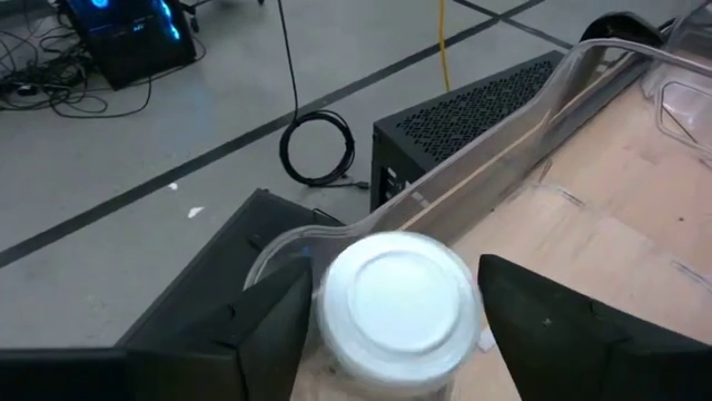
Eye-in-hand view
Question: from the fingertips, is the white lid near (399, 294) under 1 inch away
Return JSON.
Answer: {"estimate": true}

